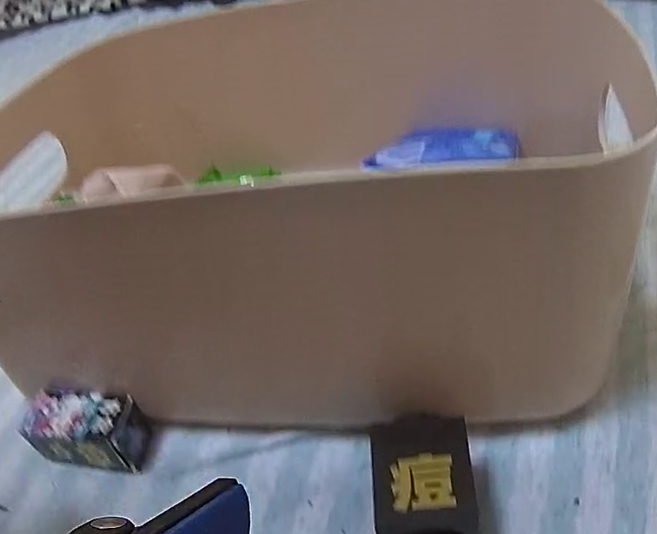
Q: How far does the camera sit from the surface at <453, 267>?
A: about 17.7 cm
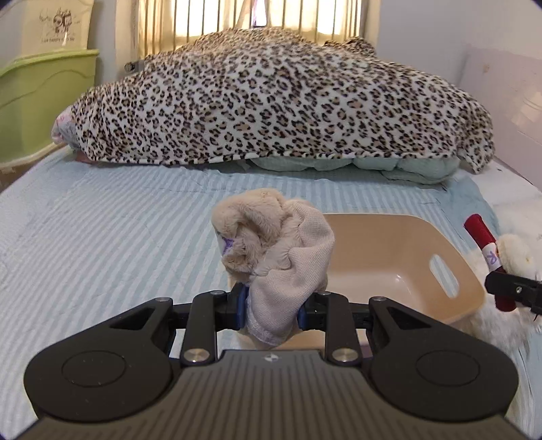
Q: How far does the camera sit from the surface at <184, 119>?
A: about 62.5 cm
